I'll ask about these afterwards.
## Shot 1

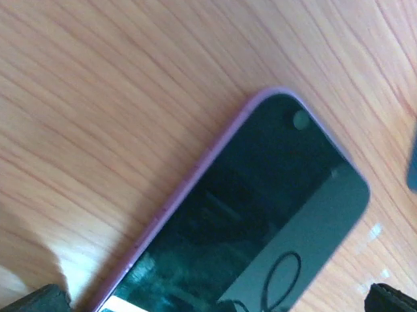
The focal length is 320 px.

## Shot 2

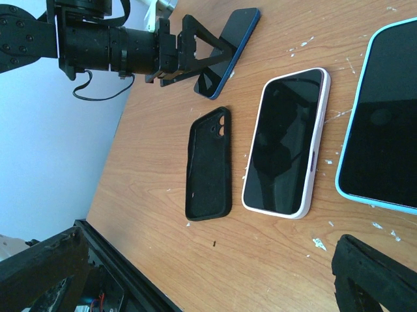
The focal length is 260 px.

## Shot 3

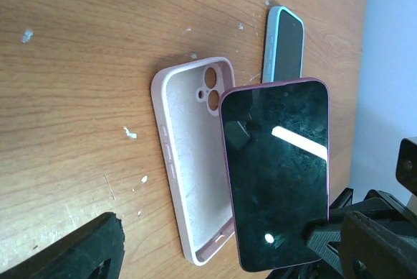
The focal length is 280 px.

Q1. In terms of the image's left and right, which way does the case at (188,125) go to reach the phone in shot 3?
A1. right

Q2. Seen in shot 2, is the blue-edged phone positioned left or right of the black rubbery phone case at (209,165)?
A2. right

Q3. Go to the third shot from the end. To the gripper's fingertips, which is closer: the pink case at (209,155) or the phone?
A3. phone

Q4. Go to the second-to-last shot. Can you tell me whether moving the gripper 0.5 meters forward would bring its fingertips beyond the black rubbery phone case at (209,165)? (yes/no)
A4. yes

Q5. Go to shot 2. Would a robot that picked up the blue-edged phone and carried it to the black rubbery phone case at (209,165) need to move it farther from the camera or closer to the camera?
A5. farther

